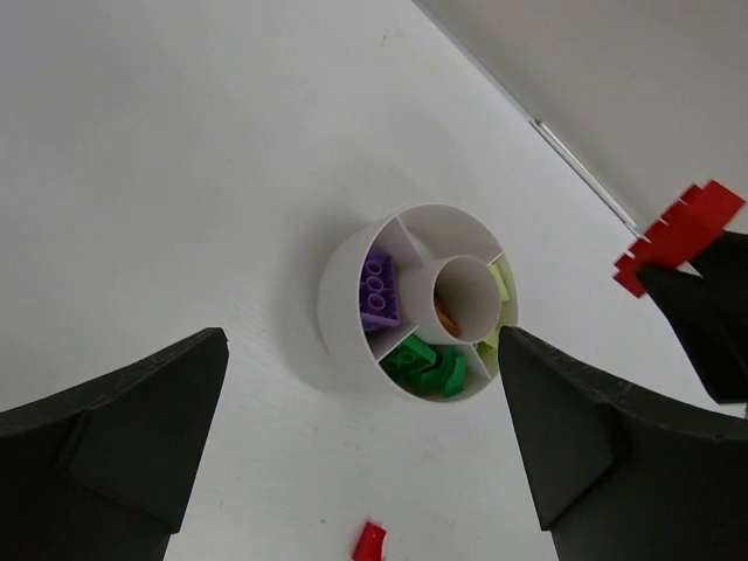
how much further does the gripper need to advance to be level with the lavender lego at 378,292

I'd say 0.123m.

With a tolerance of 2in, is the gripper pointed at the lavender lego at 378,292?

no

